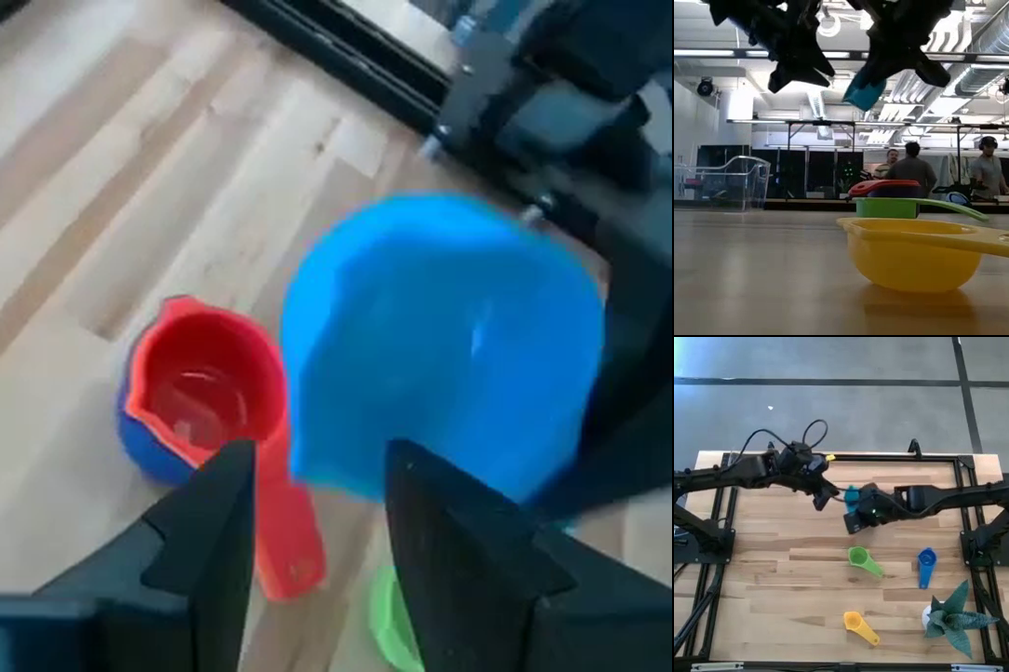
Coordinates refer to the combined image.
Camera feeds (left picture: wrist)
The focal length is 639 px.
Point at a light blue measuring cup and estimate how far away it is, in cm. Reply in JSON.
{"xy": [445, 344], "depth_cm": 14.1}
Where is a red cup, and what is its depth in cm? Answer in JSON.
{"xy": [205, 390], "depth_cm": 34.3}
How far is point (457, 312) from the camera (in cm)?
13.5
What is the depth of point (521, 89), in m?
0.542
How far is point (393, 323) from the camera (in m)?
0.133
